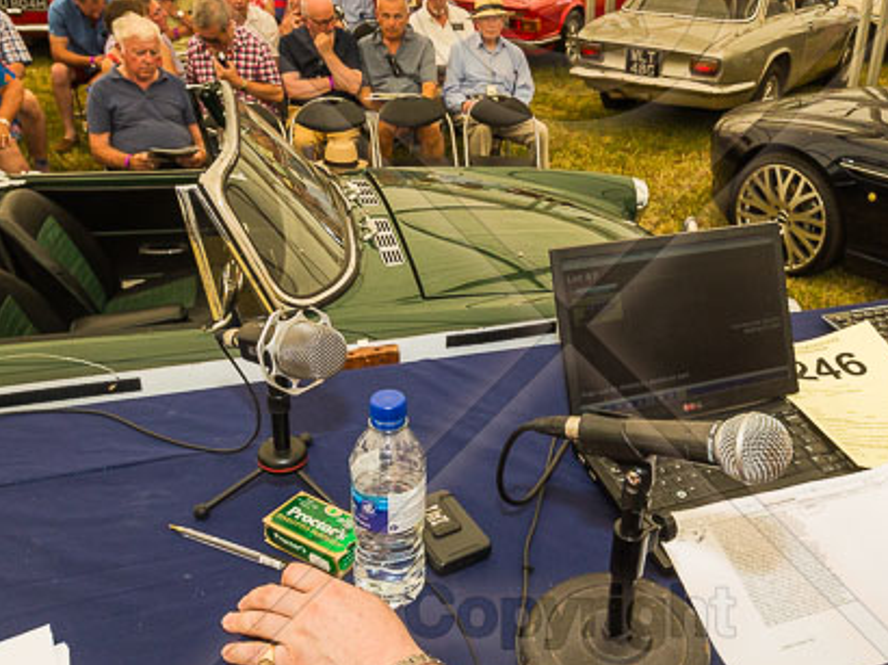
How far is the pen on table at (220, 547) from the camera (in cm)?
142.3
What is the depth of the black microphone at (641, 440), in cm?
106.0
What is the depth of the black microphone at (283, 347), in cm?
152.1
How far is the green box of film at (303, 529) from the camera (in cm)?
143.1
